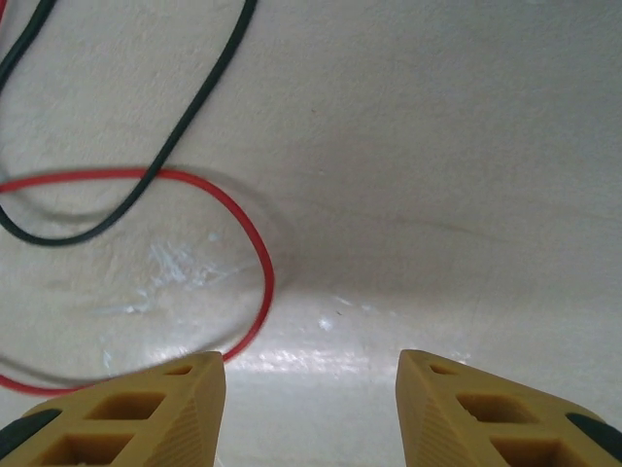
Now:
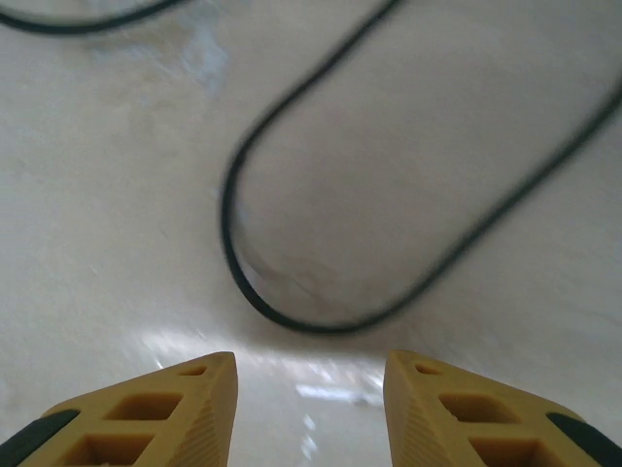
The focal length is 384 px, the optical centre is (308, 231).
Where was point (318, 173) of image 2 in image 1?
[48, 130]
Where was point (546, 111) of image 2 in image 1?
[199, 39]
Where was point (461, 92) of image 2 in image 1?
[132, 39]
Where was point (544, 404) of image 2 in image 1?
on the gripper
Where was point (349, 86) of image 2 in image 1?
[50, 53]
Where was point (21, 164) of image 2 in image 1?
out of view
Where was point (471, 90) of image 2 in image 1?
[139, 36]
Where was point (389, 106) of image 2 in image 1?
[83, 63]
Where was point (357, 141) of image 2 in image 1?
[69, 97]
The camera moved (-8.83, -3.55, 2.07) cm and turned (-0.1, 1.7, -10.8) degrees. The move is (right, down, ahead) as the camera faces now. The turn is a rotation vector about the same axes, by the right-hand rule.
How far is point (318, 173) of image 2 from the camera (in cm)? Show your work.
Match in image 1: (48, 130)
Lens distortion: small
Without the rotation = (48, 130) rotated by (0.1, -1.7, 10.8) degrees = (55, 78)
Parallax in x = 55 - 318 = -263 px
Pixels from centre = 55 - 308 = -253 px
Depth = (focal length × move right - pixels from centre × move ahead) / parallax = (384 × (-8.83) - (-253) × 2.07) / (-263) = (-3390.72 - (-523.71)) / (-263) = -2867.01 / (-263) = 10.9 cm
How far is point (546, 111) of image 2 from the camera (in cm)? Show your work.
Match in image 1: (199, 39)
Lens distortion: small
Without the rotation = (199, 39) rotated by (0.1, -1.7, 10.8) degrees = (225, 18)
Parallax in x = 225 - 546 = -321 px
Pixels from centre = 225 - 308 = -83 px
Depth = (focal length × move right - pixels from centre × move ahead) / parallax = (384 × (-8.83) - (-83) × 2.07) / (-321) = (-3390.72 - (-171.81)) / (-321) = -3218.91 / (-321) = 10.0 cm
